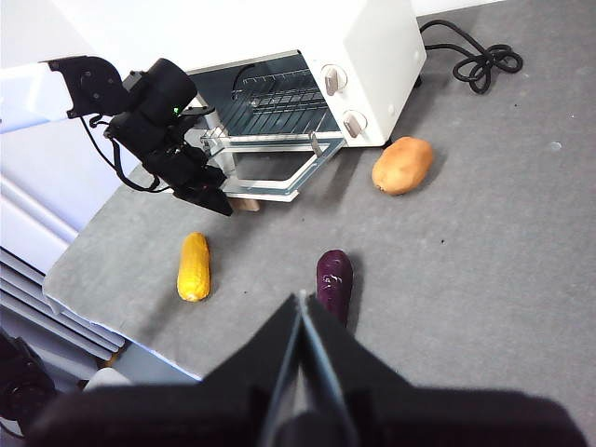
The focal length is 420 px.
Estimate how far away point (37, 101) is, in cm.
44.2
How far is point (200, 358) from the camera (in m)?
0.563
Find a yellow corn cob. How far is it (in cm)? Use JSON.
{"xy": [193, 278], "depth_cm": 60.8}
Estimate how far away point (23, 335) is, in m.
1.425
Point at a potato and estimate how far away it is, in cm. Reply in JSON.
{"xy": [402, 165], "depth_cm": 53.6}
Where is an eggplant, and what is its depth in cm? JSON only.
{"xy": [333, 265], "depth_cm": 50.0}
